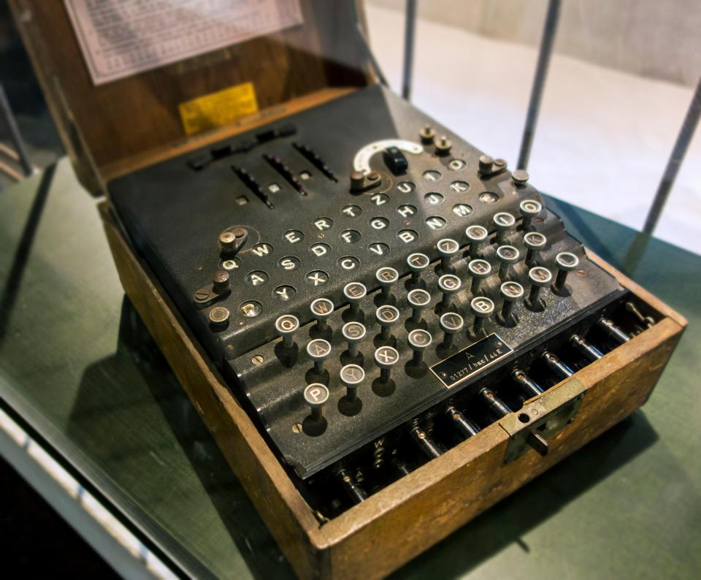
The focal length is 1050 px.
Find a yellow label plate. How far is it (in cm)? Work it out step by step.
Pixel: (218, 108)
Edge pixels: (182, 120), (255, 95)
Apparent size = √((255 − 182)² + (120 − 95)²) = 77 px
Real size ≈ 6.2 cm
Depth = focal length × real size ÷ apparent size = 1050 × 6.2 ÷ 77 = 84.5 cm
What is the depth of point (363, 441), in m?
0.586
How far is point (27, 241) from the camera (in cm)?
90.5
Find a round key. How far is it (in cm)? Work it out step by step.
Pixel: (510, 298)
Edge pixels: (504, 321), (514, 282)
Apparent size = √((514 − 504)² + (321 − 282)²) = 40 px
Real size ≈ 2.5 cm
Depth = focal length × real size ÷ apparent size = 1050 × 2.5 ÷ 40 = 65.6 cm
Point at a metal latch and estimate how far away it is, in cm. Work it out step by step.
Pixel: (542, 420)
Edge pixels: (504, 453), (583, 385)
Apparent size = √((583 − 504)² + (453 − 385)²) = 104 px
Real size ≈ 6.1 cm
Depth = focal length × real size ÷ apparent size = 1050 × 6.1 ÷ 104 = 61.6 cm
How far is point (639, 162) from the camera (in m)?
0.931
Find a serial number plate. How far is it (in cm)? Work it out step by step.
Pixel: (471, 360)
Edge pixels: (438, 377), (505, 342)
Apparent size = √((505 − 438)² + (377 − 342)²) = 76 px
Real size ≈ 4.5 cm
Depth = focal length × real size ÷ apparent size = 1050 × 4.5 ÷ 76 = 62.2 cm
